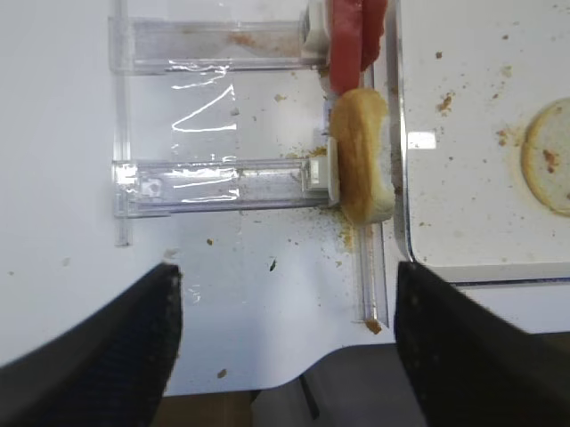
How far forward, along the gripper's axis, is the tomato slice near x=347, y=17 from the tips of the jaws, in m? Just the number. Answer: 0.172
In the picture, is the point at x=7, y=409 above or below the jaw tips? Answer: below
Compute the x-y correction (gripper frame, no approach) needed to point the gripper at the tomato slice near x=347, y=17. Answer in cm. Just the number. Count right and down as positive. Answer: 3.7, -7.2
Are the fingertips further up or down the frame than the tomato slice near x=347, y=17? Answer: down
